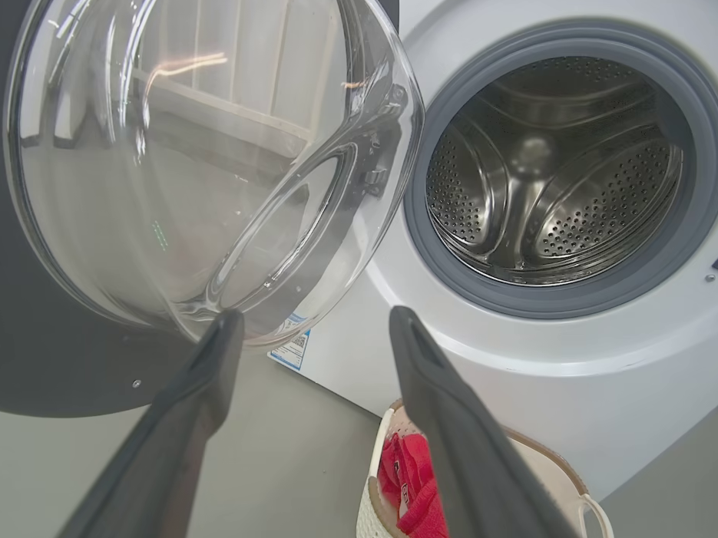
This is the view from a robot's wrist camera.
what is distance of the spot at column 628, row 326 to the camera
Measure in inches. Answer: Around 19.8 inches.
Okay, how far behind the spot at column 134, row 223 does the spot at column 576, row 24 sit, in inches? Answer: Estimated 8.0 inches.
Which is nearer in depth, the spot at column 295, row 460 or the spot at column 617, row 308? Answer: The spot at column 617, row 308, by the look of it.
